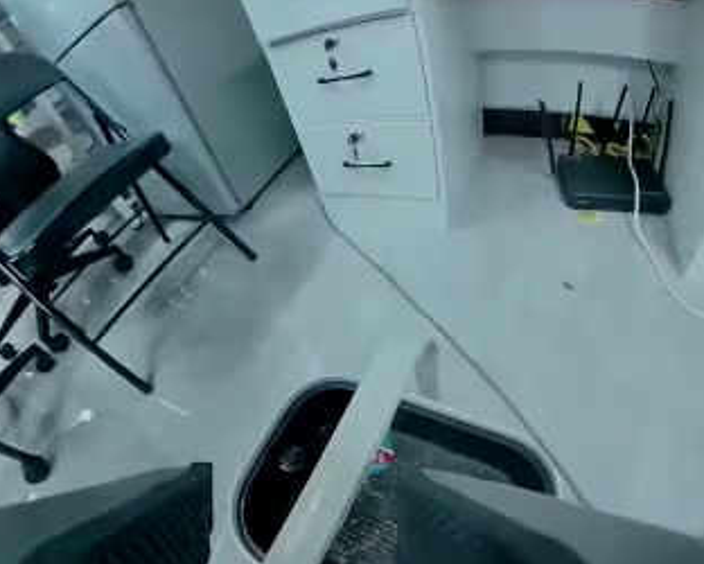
The camera's distance to pixel (301, 450) comes out to 0.344 m.
Pixel (21, 95) has a depth from the camera of 0.542 m.
The z-distance from the camera to pixel (206, 314) is 0.784 m.
By my estimate, pixel (456, 265) is 0.716 m from the camera.
From the camera, pixel (400, 256) is more distant than pixel (240, 400) by 0.167 m.
The distance separating pixel (206, 314) and pixel (400, 256) is roughly 0.488 m.
By my estimate, pixel (461, 423) is 0.308 m from the camera.
